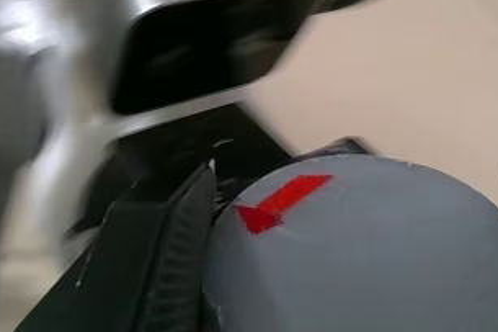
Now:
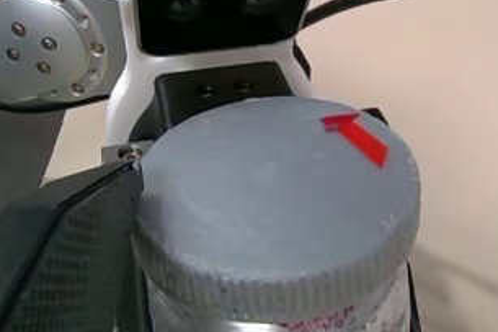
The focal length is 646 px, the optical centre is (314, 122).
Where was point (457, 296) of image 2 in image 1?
out of view
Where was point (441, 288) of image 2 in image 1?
out of view
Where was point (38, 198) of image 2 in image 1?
on the gripper
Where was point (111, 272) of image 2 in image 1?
on the gripper
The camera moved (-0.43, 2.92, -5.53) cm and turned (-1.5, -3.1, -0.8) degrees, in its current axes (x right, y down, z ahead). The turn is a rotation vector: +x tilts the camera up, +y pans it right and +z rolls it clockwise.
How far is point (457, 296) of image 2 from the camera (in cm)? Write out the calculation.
Match in image 1: out of view, so can't triangulate
Depth by eye: about 30.8 cm
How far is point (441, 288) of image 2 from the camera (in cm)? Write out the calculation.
Match in image 1: out of view, so can't triangulate
Depth by eye: about 31.3 cm
